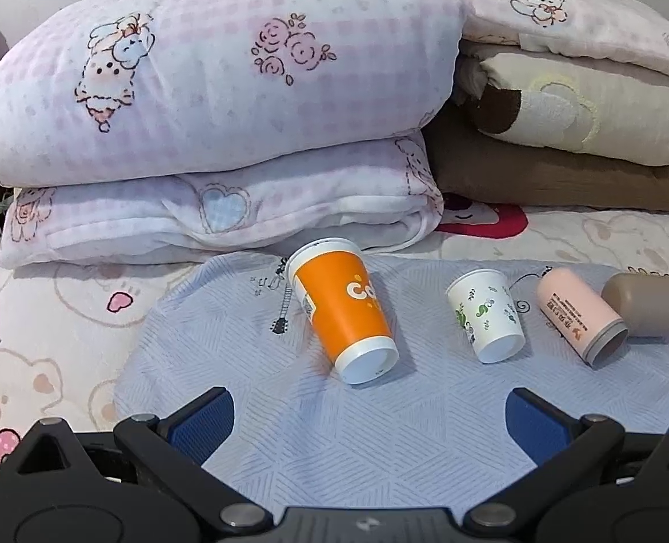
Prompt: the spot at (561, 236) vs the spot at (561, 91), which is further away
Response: the spot at (561, 236)

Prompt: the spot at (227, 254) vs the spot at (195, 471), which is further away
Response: the spot at (227, 254)

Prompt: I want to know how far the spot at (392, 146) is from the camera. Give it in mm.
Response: 528 millimeters

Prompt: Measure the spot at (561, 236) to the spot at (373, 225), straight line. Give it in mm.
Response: 307 millimeters

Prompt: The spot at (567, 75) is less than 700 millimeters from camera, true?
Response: yes

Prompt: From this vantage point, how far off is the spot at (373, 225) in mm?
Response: 544 millimeters

